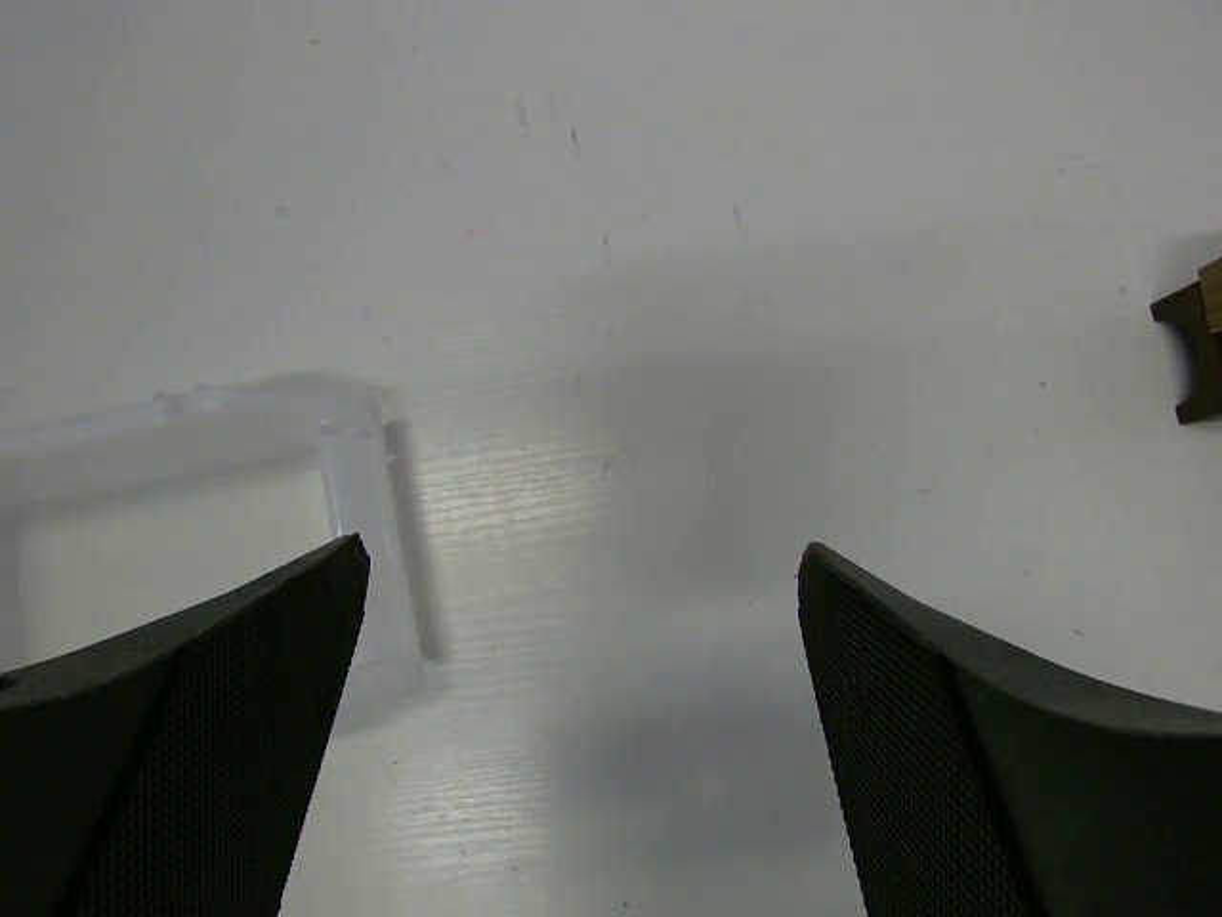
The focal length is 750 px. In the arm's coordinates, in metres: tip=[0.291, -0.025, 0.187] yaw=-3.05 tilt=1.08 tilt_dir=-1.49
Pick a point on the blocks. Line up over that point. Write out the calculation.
Blocks: pixel (1200, 341)
Where the gripper would land: (592, 584)
Error right in the picture: about 0.268 m
Error up in the picture: about 0.109 m
Picture right, in the arm's axes = (cos(yaw), sin(yaw)) = (cos(-3.05), sin(-3.05)) = (-0.996, -0.091)
Picture up, in the arm's axes = (-sin(yaw), cos(yaw)) = (0.091, -0.996)
Move = error right * picture right + error up * picture up = 0.268 * (-0.996, -0.091) + 0.109 * (0.091, -0.996) = (-0.257, -0.133) m
Goal = tip + move = (0.291, -0.025) + (-0.257, -0.133) = (0.034, -0.158) m
Length of the move = sqrt((-0.257)^2 + (-0.133)^2) = 0.289 m
Lined up to begin with (within 0.02 m)? 0.289 >= 0.02, so no
